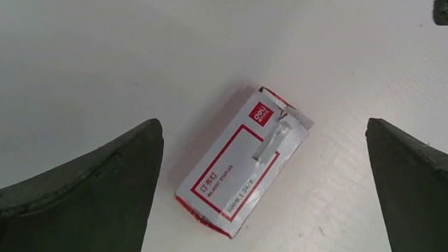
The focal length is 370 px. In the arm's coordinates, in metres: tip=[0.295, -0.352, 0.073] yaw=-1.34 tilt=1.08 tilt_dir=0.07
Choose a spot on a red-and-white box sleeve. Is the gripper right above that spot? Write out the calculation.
Red-and-white box sleeve: pixel (242, 164)
Where the gripper would land: (240, 134)
Error right in the picture ≈ 0.000 m
Error up in the picture ≈ -0.016 m
Picture right, in the arm's axes = (cos(yaw), sin(yaw)) = (cos(-1.34), sin(-1.34)) = (0.229, -0.973)
Picture up, in the arm's axes = (-sin(yaw), cos(yaw)) = (0.973, 0.229)
Move = error right · picture right + error up · picture up = 0.000 · (0.229, -0.973) + (-0.016) · (0.973, 0.229) = (-0.016, -0.004) m
Goal = tip + move = (0.295, -0.352) + (-0.016, -0.004) = (0.279, -0.356) m
Length of the move = √((-0.016)² + (-0.004)²) = 0.016 m
Lined up (within 0.02 m)? 0.016 < 0.02, so yes
